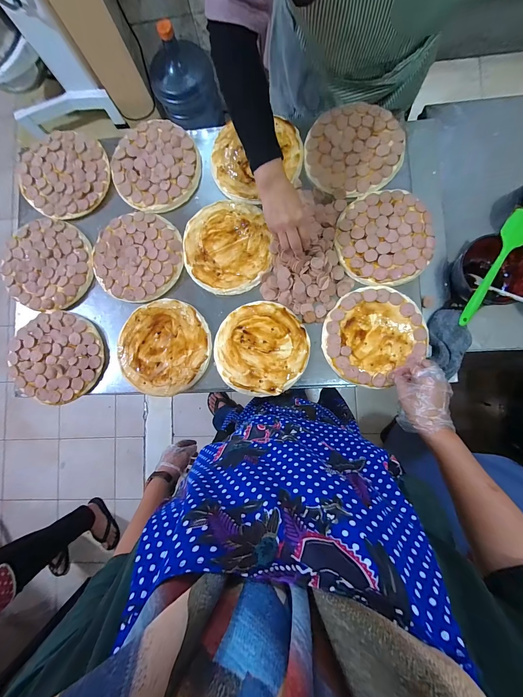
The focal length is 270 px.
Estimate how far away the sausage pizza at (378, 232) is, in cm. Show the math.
Endpoints: (334, 238), (434, 238)
Actual size ~ 20.4 cm
Size in pixels = 434 - 334 = 100 px
Depth = focal length * actual size / size in pixels = 270 * 20.4 / 100 = 55.1 cm
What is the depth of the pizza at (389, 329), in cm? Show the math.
Endpoints: (321, 338), (429, 338)
Actual size ~ 21.5 cm
Size in pixels = 429 - 321 = 108 px
Depth = focal length * actual size / size in pixels = 270 * 21.5 / 108 = 53.8 cm
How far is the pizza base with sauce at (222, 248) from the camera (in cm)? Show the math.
Endpoints: (225, 200), (225, 295)
Actual size ~ 20.9 cm
Size in pixels = 295 - 200 = 95 px
Depth = focal length * actual size / size in pixels = 270 * 20.9 / 95 = 59.4 cm
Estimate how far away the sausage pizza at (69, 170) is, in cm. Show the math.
Endpoints: (17, 175), (110, 175)
Actual size ~ 21.8 cm
Size in pixels = 110 - 17 = 93 px
Depth = focal length * actual size / size in pixels = 270 * 21.8 / 93 = 63.3 cm
